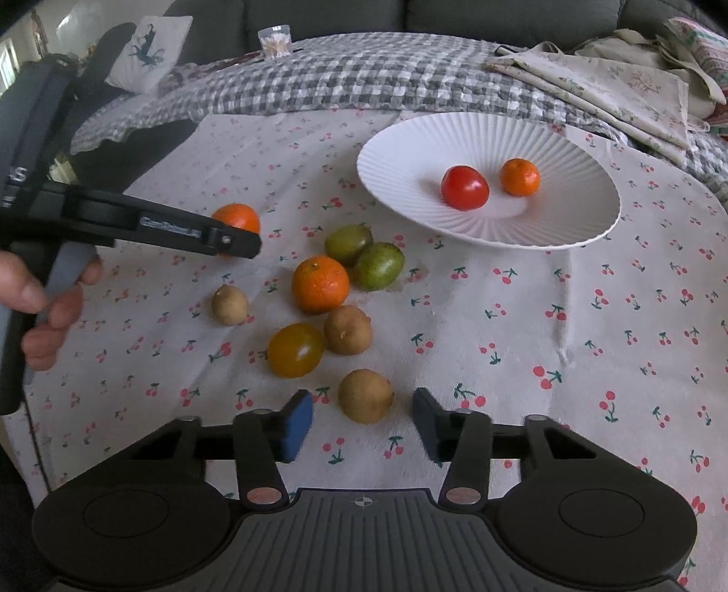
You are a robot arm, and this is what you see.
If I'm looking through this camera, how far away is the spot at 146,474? roughly 56 mm
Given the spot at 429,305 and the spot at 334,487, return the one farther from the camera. the spot at 429,305
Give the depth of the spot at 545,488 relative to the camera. roughly 54 mm
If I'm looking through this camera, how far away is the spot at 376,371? roughly 184 mm
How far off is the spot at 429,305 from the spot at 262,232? roughly 160 mm
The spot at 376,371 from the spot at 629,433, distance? roughly 150 mm
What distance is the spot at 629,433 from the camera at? roughly 134 mm
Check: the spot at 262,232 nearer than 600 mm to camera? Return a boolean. true
